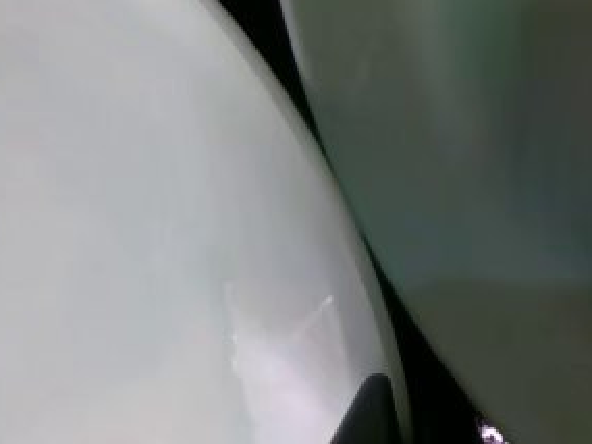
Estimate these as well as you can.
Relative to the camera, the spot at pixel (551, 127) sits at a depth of 8.0 centimetres.
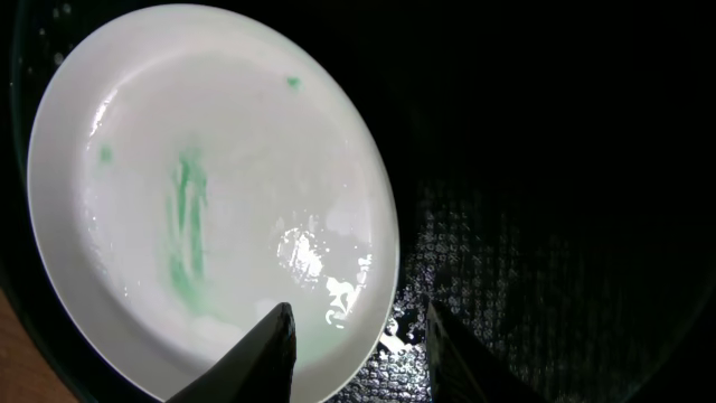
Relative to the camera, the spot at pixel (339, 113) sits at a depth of 14.2 centimetres.
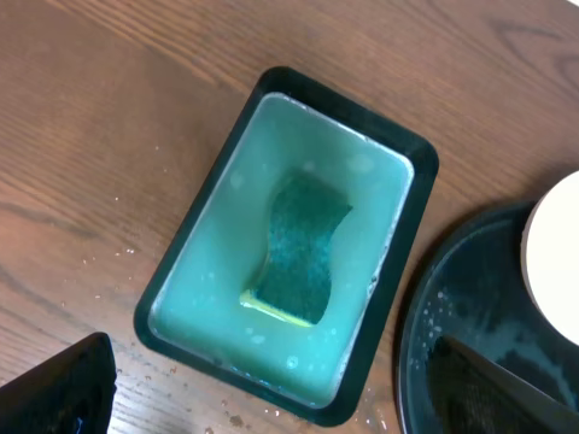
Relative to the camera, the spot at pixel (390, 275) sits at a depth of 36.4 centimetres.
